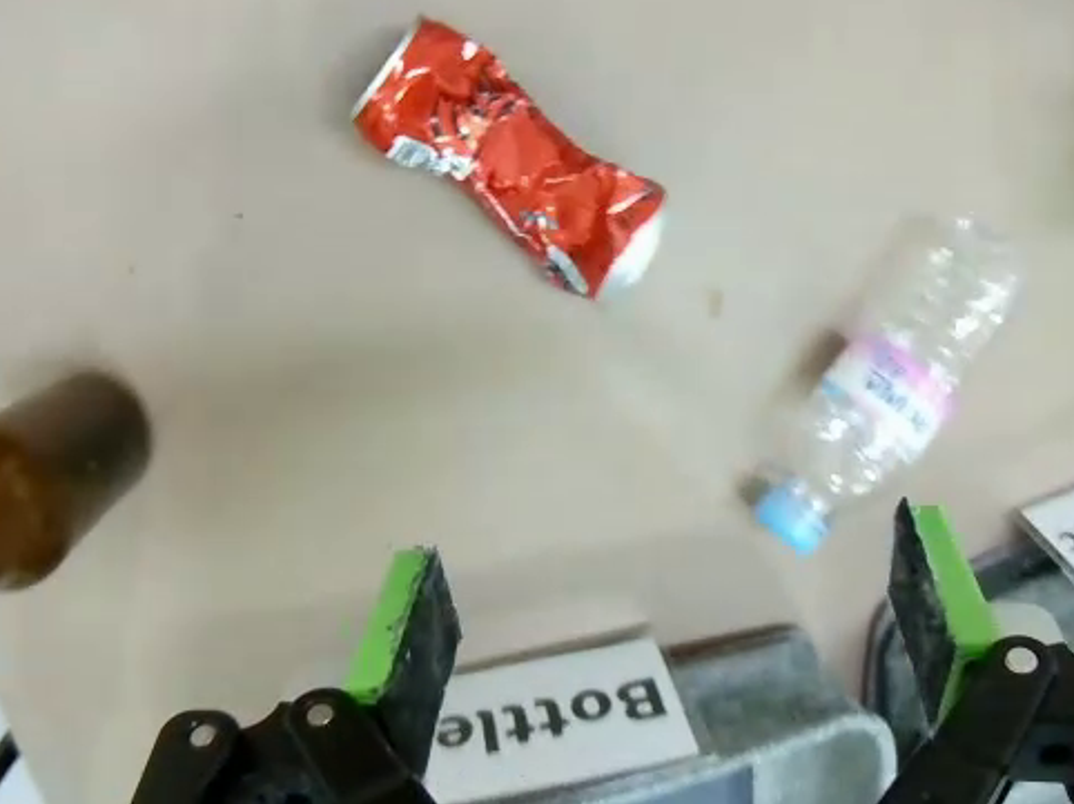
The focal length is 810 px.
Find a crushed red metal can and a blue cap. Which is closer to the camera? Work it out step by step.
Crushed red metal can: at (511, 190), depth ≈ 30.0 cm
Blue cap: at (792, 517), depth ≈ 33.4 cm
Compare the depths: 30.0 < 33.4
Closer: crushed red metal can
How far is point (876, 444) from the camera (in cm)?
32.4
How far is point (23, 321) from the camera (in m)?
0.31
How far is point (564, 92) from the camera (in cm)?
33.5
